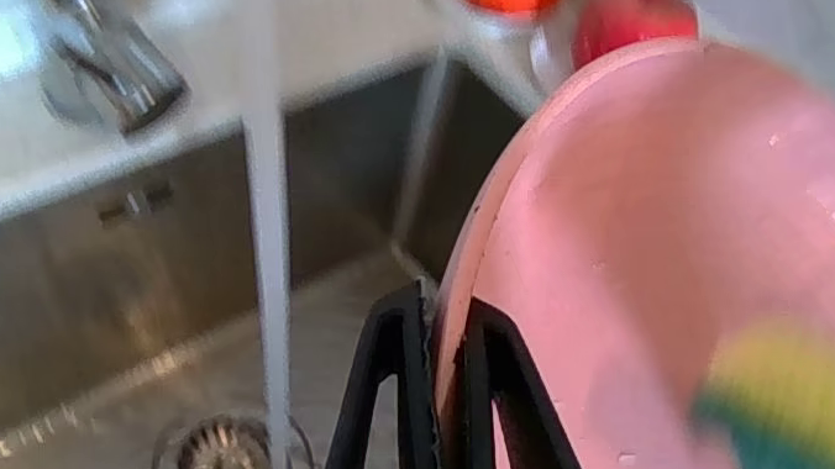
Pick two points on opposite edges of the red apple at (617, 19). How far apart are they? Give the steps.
Actual size ~ 7.2 cm
Edge pixels: (576, 30), (687, 1)
Size in pixels = sqrt((687 - 576)**2 + (30 - 1)**2) = 115 px
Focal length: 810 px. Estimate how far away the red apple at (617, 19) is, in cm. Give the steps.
Depth = focal length * actual size / size in pixels = 810 * 7.2 / 115 = 50.7 cm
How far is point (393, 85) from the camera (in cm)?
58.5
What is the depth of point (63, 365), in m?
0.594
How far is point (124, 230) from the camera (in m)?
0.526
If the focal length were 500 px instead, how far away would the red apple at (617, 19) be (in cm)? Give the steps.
Depth = focal length * actual size / size in pixels = 500 * 7.2 / 115 = 31.3 cm
